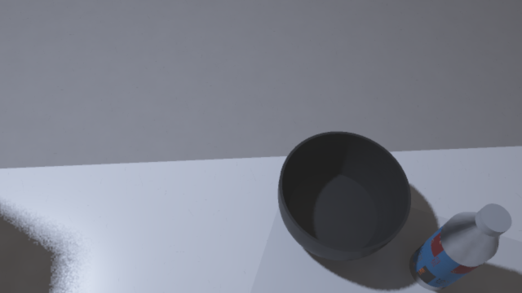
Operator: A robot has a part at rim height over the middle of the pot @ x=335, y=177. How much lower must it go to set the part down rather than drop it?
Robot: roughly 3.0 inches
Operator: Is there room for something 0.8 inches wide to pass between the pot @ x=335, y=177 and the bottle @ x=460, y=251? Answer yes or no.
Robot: yes
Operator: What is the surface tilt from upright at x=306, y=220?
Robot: roughly 90°
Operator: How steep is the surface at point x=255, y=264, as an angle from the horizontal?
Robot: roughly 1°
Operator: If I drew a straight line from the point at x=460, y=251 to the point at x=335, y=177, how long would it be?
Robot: roughly 8.2 inches
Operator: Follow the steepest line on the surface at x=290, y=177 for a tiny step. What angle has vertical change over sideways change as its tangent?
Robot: roughly 73°
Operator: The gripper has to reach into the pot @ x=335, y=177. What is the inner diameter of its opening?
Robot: roughly 6.0 inches
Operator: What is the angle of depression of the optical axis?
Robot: roughly 59°
